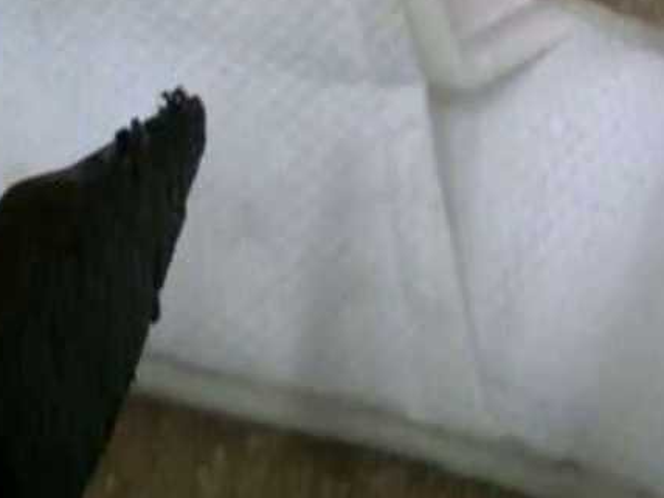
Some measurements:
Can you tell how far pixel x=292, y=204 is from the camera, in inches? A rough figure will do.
Maybe 7in.
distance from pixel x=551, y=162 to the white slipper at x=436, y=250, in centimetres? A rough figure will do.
Around 3cm, point to point.
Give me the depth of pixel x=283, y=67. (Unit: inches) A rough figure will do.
Somewhere near 7in.
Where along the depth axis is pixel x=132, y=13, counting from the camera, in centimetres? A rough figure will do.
Looks like 18cm.
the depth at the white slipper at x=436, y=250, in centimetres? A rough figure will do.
The depth is 16cm.
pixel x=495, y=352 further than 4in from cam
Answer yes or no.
yes
